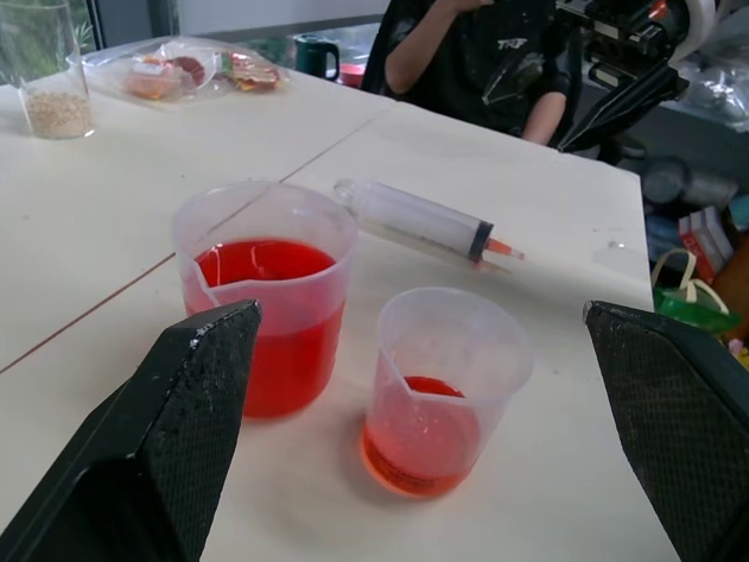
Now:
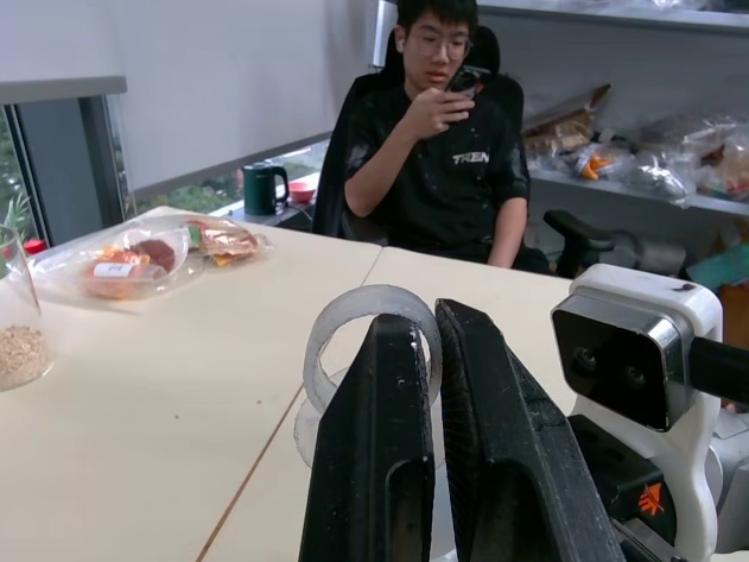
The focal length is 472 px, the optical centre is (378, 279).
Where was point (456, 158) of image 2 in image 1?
[501, 43]
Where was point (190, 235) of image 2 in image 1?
[222, 61]
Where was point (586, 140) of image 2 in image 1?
hidden
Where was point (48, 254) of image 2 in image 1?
[98, 54]
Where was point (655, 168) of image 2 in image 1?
[720, 84]
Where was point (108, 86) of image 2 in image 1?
out of view
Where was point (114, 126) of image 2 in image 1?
out of view
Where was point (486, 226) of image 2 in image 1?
[517, 117]
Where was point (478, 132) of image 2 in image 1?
[529, 17]
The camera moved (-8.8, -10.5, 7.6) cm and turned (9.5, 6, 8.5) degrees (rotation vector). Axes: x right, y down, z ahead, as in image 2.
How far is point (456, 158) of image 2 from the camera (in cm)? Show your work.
Match in image 1: (501, 43)
Lens distortion: small
Corrected for the turn = (501, 43) rotated by (-9.5, -6, -8.5) degrees = (416, 127)
Disparity in x = 416 - 456 = -40 px
Pixels from centre = 416 - 378 = 38 px
Depth = (focal length · move right - pixels from centre · move ahead) / disparity = (472 · (-8.8) - 38 · 7.6) / (-40) = (-4153.6 - 288.8) / (-40) = -4442.4 / (-40) = 111.1 cm
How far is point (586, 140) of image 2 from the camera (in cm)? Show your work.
Match in image 1: hidden, so can't triangulate
Depth by eye ≈ 146.9 cm
